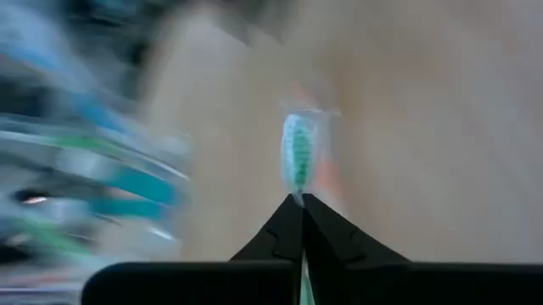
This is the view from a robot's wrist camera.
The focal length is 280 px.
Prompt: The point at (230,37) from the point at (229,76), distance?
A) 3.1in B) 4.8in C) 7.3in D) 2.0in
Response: A

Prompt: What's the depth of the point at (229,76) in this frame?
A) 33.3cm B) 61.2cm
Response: A

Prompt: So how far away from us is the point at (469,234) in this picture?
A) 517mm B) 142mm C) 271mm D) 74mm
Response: B

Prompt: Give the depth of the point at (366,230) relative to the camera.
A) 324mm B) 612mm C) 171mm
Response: C

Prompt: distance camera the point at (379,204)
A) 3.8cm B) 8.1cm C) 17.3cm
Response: C

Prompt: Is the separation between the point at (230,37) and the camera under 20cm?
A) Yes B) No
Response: B

